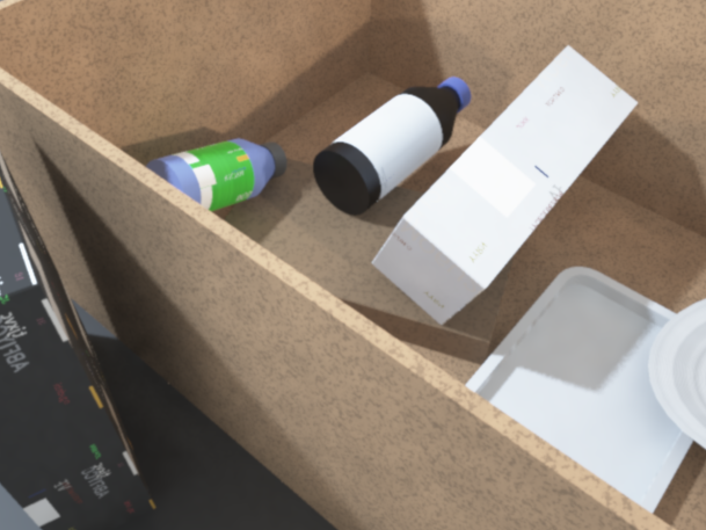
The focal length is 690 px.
(1) distance from camera to the bottle seen at x=388, y=145? A rough figure will do. Tell me briefly.
Solution: I'd say 21 in.
(2) Could you estimate how far the box seen at x=502, y=187 is from the camera? A rough figure will do. Tell me briefly.
Solution: It's 18 in away.
(3) Give the depth of the spot at pixel x=431, y=273 relative to the camera. A rough figure will do. Tell me briefly.
Solution: 18 in, roughly.
(4) Who's closer to the camera, the spot at pixel x=676, y=467 or the spot at pixel x=594, y=236? Tell me briefly.
Solution: I'd say the spot at pixel x=676, y=467.
(5) Can you tell how far the spot at pixel x=445, y=95 is from the camera? A rough figure will do. Tell me briefly.
Solution: 23 in, roughly.
